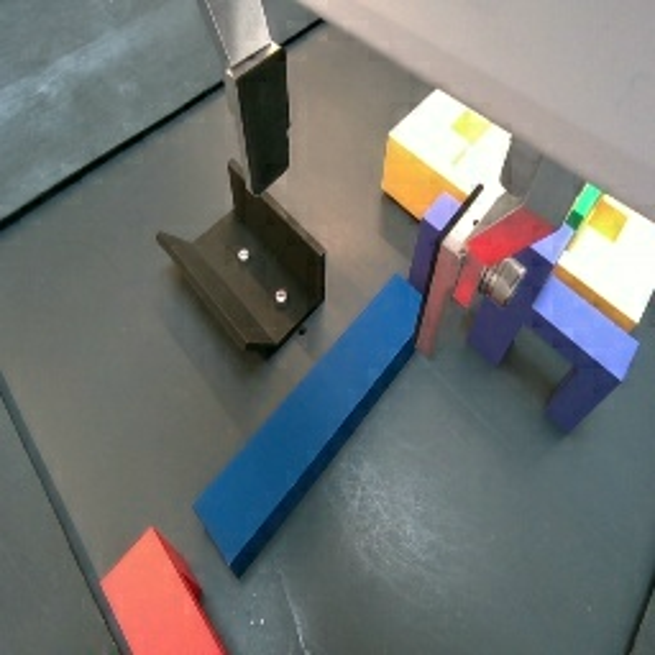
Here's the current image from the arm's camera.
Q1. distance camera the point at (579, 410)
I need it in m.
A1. 0.283

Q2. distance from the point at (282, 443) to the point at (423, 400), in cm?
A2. 12.0

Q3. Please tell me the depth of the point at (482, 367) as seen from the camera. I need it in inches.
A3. 12.9

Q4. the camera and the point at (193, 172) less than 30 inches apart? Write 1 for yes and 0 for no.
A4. 1

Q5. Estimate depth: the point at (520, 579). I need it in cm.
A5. 26.0

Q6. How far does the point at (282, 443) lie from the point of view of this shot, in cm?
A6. 26.0

